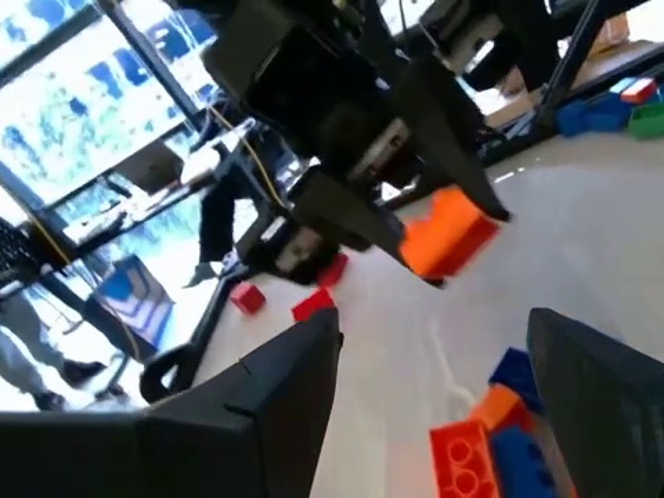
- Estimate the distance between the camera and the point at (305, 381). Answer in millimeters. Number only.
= 79
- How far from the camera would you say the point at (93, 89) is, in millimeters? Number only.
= 3221
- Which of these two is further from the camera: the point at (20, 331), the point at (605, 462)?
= point at (20, 331)
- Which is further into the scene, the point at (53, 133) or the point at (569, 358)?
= point at (53, 133)
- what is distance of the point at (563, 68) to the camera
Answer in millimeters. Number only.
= 500
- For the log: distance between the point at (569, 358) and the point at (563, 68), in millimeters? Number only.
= 533
